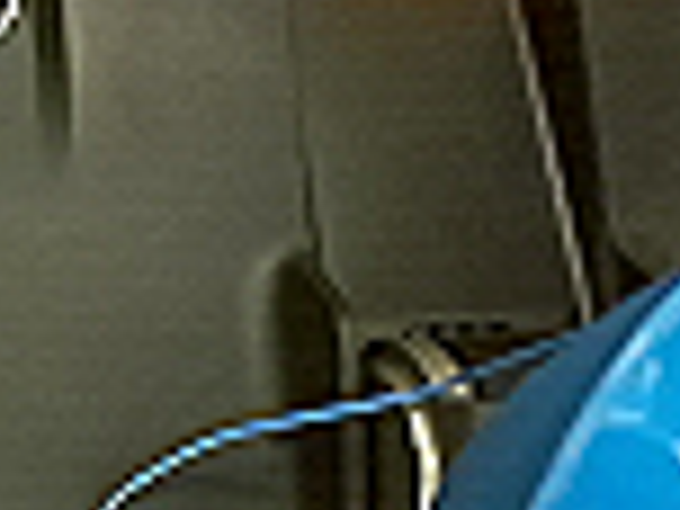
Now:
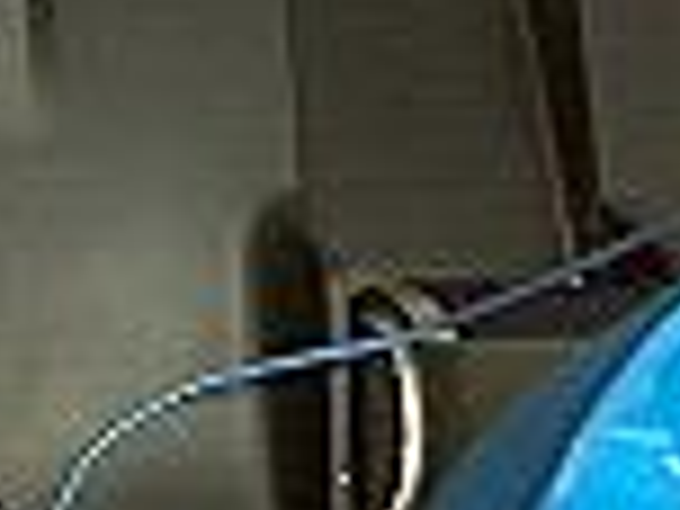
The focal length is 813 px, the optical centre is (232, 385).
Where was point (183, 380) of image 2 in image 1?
[201, 434]
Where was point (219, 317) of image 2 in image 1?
[232, 370]
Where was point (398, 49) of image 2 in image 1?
[405, 95]
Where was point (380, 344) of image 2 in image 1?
[394, 398]
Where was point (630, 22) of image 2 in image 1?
[637, 64]
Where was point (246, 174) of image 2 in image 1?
[257, 227]
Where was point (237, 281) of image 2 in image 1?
[250, 334]
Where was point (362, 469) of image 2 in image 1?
out of view
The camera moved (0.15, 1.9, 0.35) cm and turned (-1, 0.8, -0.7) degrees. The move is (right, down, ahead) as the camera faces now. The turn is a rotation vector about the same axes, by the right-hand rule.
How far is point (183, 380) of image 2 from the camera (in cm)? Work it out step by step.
Same point in image 1: (201, 434)
Lens distortion: small
With the camera's turn undone = (201, 434) rotated by (1, -0.8, 0.7) degrees = (189, 419)
Disparity in y = 419 − 380 = 39 px
Pixels from centre = 419 − 385 = 34 px
Depth = (focal length × move down − pixels from centre × move ahead) / disparity = (813 × 1.9 − 34 × 0.35) / 39 = (1544.7 − 11.9) / 39 = 1532.8 / 39 = 39.3 cm
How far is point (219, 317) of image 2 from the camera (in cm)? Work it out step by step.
Same point in image 1: (232, 370)
Lens distortion: small
With the camera's turn undone = (232, 370) rotated by (1, -0.8, 0.7) degrees = (221, 356)
Disparity in y = 356 − 317 = 39 px
Pixels from centre = 356 − 385 = -29 px
Depth = (focal length × move down − pixels from centre × move ahead) / disparity = (813 × 1.9 − (-29) × 0.35) / 39 = (1544.7 − (-10.15)) / 39 = 1554.85 / 39 = 39.9 cm
